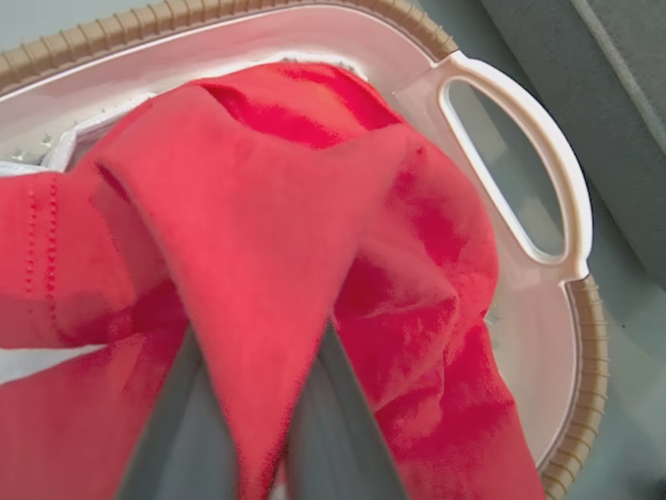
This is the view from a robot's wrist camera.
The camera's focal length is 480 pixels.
<question>Camera distance of the point at (x=129, y=97), in centimeters?</question>
<answer>17.2</answer>
<question>I want to know how far the point at (x=380, y=21) is from the camera. In centimeters, please.</question>
<answer>21.7</answer>
<question>Is the point at (x=275, y=41) set back farther from the camera than the point at (x=596, y=344)?</question>
<answer>no</answer>
<question>Quick one: depth of the point at (x=579, y=95), in centimeters?</question>
<answer>39.3</answer>
<question>Which is at less depth: the point at (x=562, y=394) or the point at (x=654, y=405)?</question>
<answer>point at (x=562, y=394)</answer>
